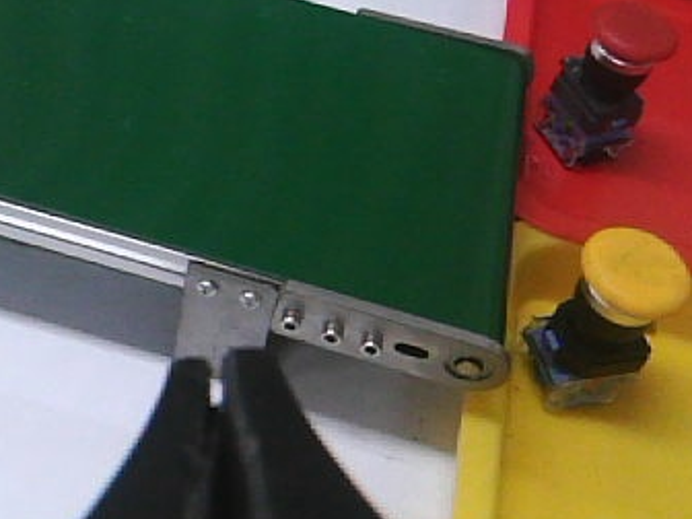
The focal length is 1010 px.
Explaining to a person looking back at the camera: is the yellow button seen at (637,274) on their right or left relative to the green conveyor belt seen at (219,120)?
left
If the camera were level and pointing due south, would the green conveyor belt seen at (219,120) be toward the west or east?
east
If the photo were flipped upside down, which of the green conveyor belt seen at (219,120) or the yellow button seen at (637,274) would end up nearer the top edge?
the yellow button
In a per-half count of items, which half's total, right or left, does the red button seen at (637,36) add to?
right
